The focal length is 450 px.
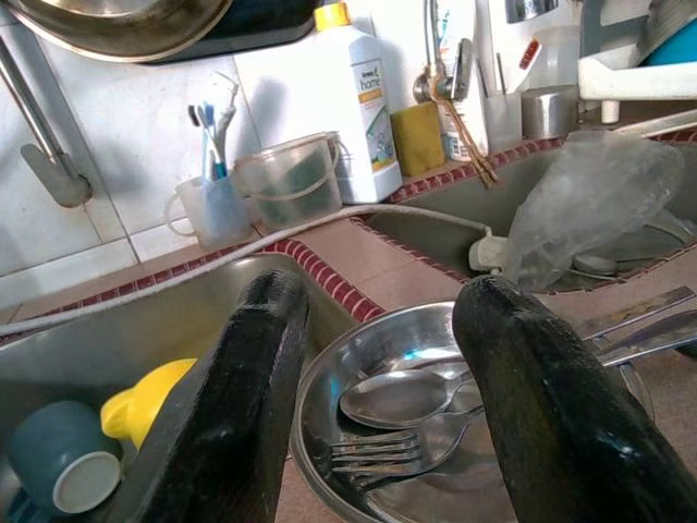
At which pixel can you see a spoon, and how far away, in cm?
[393,396], 21.0 cm

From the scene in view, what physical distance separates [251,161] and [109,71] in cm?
18.5

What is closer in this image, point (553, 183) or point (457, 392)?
point (457, 392)

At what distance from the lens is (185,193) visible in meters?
0.49

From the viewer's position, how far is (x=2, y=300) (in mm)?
490

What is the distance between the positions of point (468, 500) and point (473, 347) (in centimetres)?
9.8

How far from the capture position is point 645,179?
0.52 meters

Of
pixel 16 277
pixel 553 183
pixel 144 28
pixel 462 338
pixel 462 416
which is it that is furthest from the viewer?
pixel 553 183

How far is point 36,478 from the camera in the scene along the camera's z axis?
38.2 cm

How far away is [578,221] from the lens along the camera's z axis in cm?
54.3

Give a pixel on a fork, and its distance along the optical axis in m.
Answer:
(376, 449), 0.184 m

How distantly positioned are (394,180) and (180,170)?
0.26 metres

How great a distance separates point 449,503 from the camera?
161 millimetres

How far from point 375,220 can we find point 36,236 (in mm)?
382

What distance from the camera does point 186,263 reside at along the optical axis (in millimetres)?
497

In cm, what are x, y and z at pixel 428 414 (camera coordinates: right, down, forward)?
(3.5, 7.0, 19.7)

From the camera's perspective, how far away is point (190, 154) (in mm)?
525

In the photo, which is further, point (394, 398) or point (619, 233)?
point (619, 233)

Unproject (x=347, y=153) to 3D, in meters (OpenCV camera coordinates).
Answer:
(-0.003, -0.125, 0.516)
